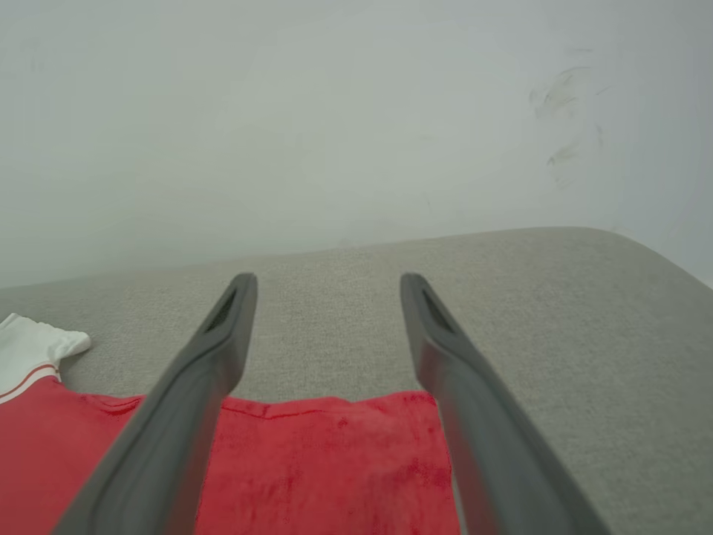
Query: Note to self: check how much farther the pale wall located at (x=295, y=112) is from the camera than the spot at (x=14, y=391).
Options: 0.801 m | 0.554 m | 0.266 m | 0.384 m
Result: 0.266 m
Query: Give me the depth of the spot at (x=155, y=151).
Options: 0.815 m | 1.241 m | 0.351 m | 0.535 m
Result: 0.535 m
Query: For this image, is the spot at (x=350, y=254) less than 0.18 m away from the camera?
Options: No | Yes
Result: No
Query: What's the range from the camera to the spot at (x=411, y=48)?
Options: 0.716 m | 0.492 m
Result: 0.492 m
